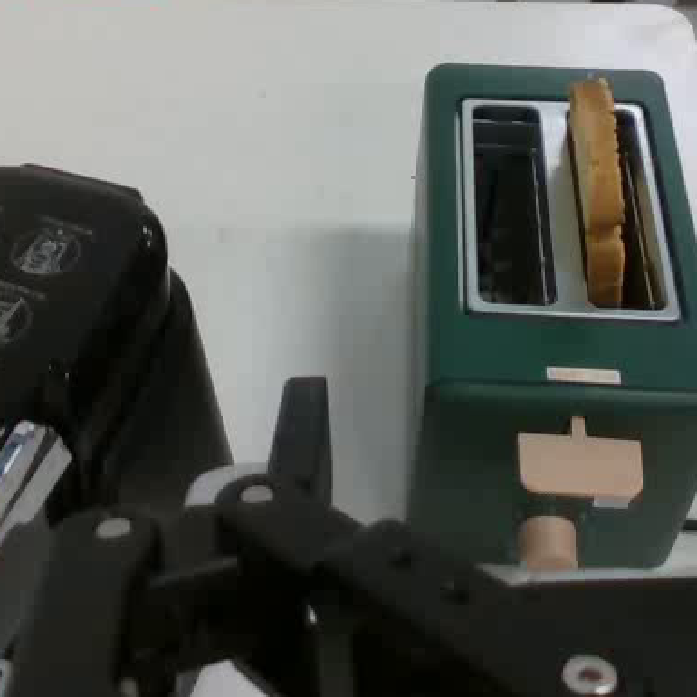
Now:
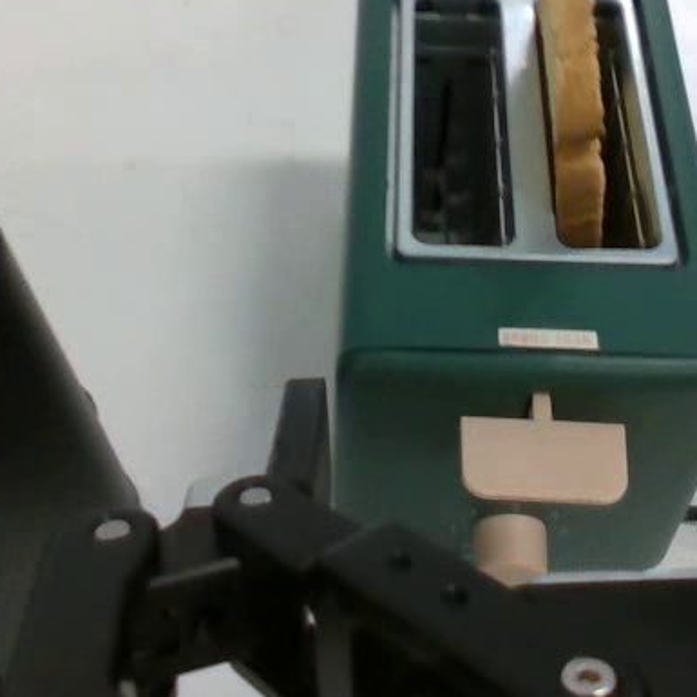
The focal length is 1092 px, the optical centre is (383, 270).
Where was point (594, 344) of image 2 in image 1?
[618, 380]
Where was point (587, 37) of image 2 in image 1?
[612, 149]
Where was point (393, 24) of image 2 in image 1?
[456, 129]
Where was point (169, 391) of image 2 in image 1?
[261, 419]
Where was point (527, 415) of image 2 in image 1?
[567, 433]
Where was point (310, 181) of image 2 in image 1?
[371, 248]
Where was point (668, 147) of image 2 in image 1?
[672, 231]
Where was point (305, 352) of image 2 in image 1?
[371, 389]
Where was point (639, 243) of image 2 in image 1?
[650, 304]
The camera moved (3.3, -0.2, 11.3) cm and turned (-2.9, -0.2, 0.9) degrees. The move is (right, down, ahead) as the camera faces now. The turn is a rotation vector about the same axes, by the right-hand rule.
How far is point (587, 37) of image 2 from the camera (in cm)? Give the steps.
Same point in image 1: (612, 149)
Lens distortion: small
With the camera's turn undone = (612, 149) rotated by (2.9, 0.2, -0.9) degrees = (615, 89)
Disparity in y = 89 − 37 = 52 px
Pixels from centre = 89 − 270 = -181 px
Depth = (focal length × move down − pixels from centre × move ahead) ÷ disparity = (1092 × (-0.2) − (-181) × 11.3) ÷ 52 = (-218.4 − (-2045.3)) ÷ 52 = 1826.9 ÷ 52 = 35.1 cm
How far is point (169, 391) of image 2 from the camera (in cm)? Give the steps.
Same point in image 1: (261, 419)
Lens distortion: small
With the camera's turn undone = (261, 419) rotated by (2.9, 0.2, -0.9) degrees = (267, 365)
Disparity in x = 267 − 169 = 98 px
Pixels from centre = 267 − 383 = -116 px
Depth = (focal length × move right − pixels from centre × move ahead) ÷ disparity = (1092 × 3.3 − (-116) × 11.3) ÷ 98 = (3603.6 − (-1310.8)) ÷ 98 = 4914.4 ÷ 98 = 50.1 cm
